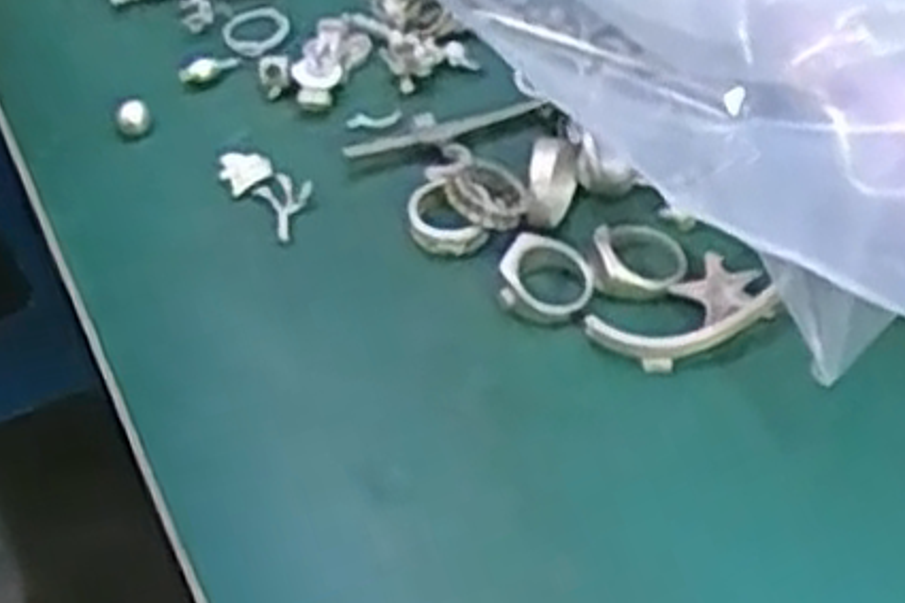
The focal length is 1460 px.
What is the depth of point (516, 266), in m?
0.372
